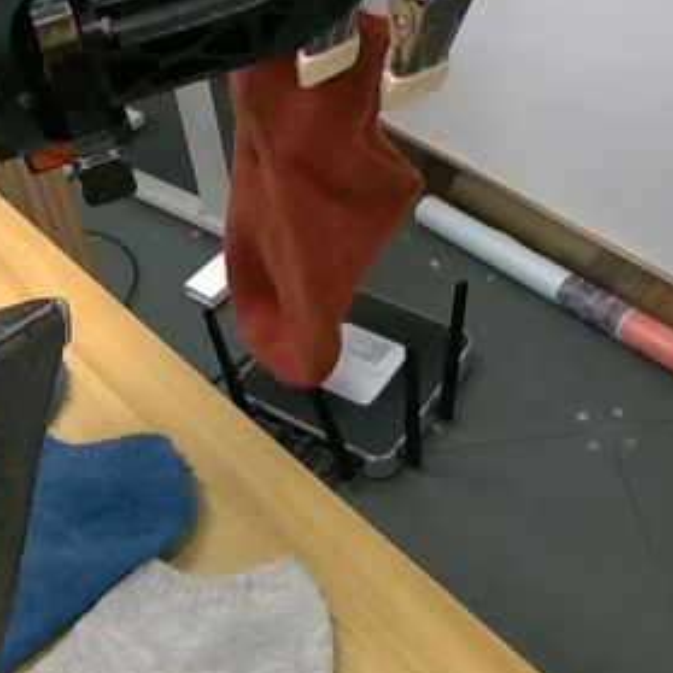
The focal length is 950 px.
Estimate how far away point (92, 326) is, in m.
0.450
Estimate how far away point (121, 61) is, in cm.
21.5
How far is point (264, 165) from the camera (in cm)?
31.0
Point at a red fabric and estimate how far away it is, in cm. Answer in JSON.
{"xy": [322, 184], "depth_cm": 31.0}
